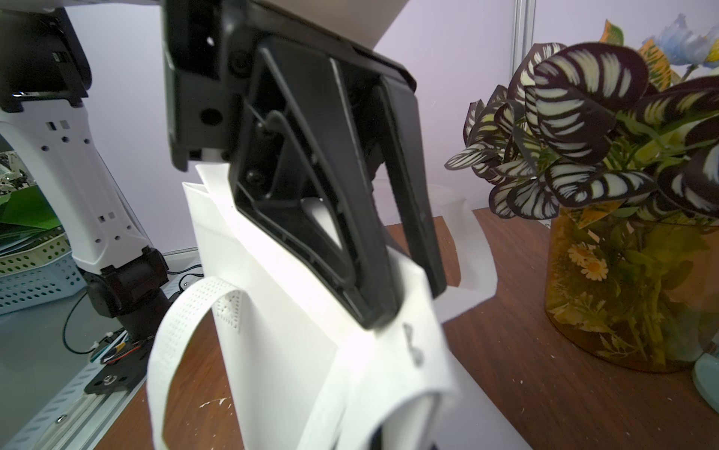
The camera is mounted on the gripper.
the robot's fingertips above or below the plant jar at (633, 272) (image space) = below
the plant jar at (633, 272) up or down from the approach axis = down
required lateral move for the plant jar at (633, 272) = right
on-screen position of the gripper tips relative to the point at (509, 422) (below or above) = above
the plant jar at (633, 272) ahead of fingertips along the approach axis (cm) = 13.0
